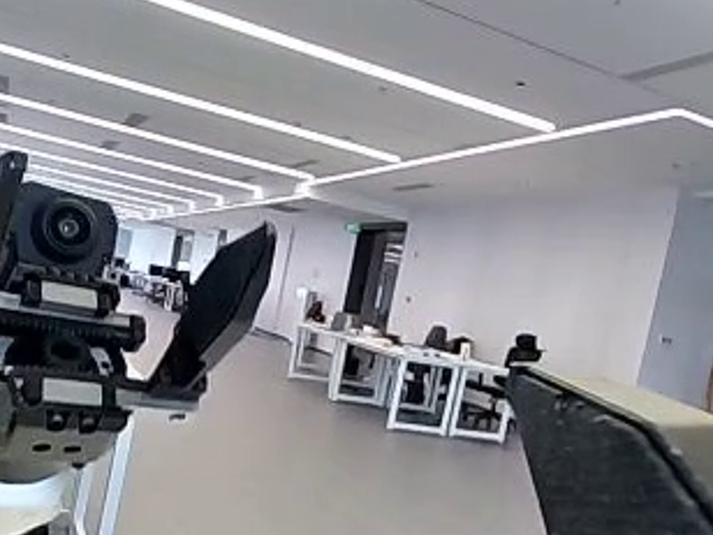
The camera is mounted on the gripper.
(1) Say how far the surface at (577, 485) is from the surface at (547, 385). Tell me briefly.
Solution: 1.3 centimetres
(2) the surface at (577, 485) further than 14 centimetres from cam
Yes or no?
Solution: no
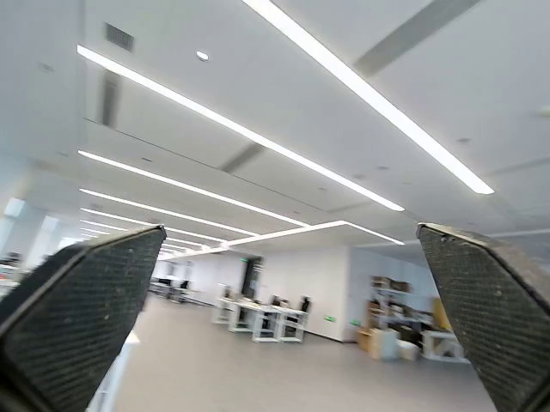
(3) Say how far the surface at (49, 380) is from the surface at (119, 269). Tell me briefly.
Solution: 2.7 centimetres
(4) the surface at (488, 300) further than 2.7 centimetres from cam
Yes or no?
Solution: yes
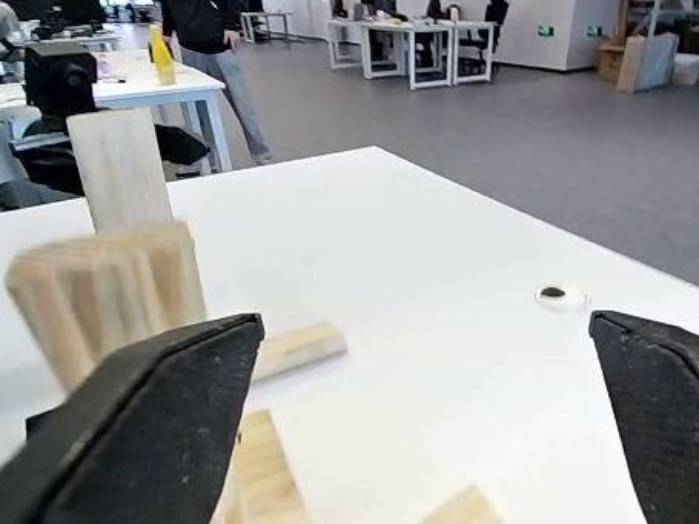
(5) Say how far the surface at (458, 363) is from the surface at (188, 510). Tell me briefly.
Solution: 32.3 centimetres
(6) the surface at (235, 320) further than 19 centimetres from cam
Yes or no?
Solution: no
